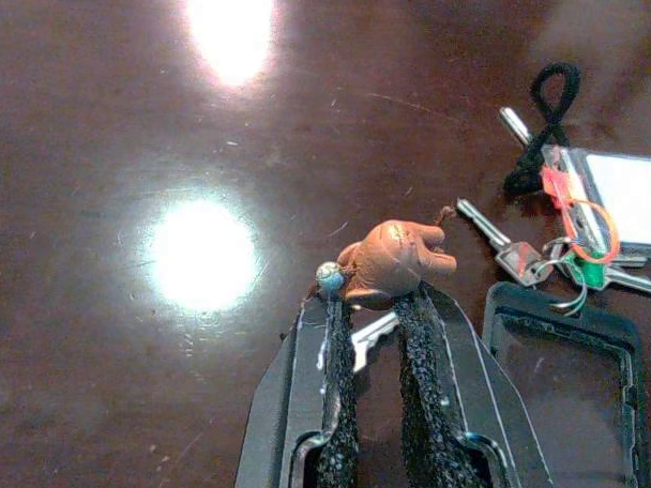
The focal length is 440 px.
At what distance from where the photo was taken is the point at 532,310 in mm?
164

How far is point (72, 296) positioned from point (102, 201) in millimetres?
43

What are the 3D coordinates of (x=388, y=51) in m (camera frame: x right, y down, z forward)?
(0.035, -0.108, 0.245)

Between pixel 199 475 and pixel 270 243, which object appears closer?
pixel 199 475

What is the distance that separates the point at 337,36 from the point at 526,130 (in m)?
0.12

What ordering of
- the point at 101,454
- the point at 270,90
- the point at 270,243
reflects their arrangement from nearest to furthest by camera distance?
the point at 101,454, the point at 270,243, the point at 270,90

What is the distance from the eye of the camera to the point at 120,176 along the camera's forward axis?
0.18m

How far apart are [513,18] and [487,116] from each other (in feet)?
0.32

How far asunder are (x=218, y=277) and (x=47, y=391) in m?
0.07

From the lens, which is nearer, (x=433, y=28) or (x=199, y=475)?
(x=199, y=475)

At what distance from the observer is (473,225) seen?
18.7 centimetres

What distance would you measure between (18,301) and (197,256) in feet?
0.20

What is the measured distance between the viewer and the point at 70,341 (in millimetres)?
145

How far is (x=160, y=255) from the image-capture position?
16.6cm

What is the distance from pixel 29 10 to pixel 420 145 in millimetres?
223

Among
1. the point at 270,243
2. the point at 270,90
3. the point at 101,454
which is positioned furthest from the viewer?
the point at 270,90

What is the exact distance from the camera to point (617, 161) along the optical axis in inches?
8.35

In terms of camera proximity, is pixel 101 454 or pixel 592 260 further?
pixel 592 260

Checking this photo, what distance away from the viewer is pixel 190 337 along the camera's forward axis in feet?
0.49

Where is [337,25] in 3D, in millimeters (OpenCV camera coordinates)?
(7, -128, 253)

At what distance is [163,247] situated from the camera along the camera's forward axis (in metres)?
0.17

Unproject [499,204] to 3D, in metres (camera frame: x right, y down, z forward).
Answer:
(0.078, -0.017, 0.194)

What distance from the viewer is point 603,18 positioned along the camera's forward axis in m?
0.28
